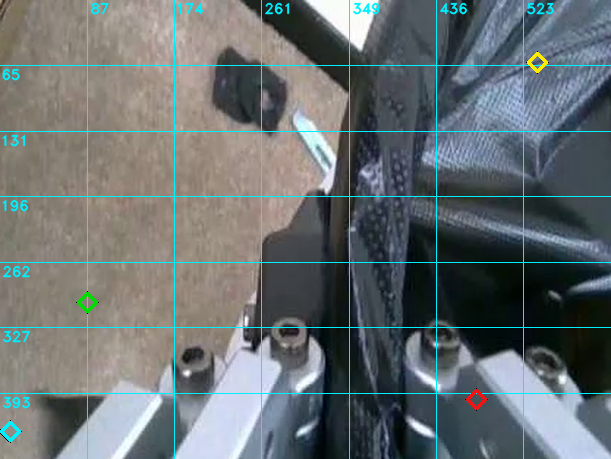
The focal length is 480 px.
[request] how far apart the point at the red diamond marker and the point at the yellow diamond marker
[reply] They're about 9.7 cm apart.
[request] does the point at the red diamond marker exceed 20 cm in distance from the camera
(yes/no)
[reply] no
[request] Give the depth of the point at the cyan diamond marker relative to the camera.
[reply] Its depth is about 36.1 cm.
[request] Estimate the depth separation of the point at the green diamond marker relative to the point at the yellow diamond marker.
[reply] It's 26.4 cm farther away.
